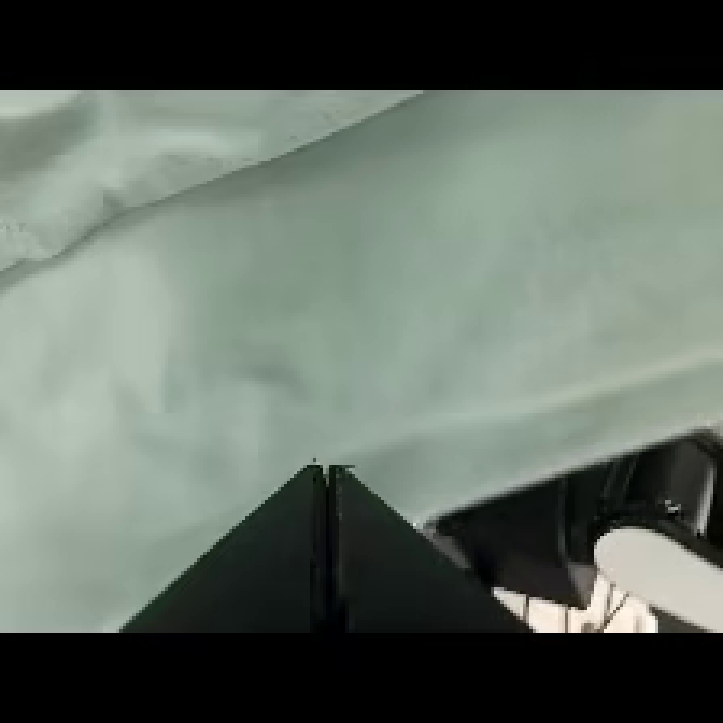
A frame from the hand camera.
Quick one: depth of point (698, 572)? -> Point (698, 572) sits about 422 mm away.
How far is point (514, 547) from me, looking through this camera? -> That's 477 mm.
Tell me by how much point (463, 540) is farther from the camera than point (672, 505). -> 73 mm behind.
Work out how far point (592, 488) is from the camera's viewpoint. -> Around 443 mm.
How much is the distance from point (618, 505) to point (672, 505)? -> ~28 mm
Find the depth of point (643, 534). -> Estimated at 424 mm.
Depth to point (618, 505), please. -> I'd say 433 mm.
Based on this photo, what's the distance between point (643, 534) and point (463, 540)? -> The distance is about 115 mm.
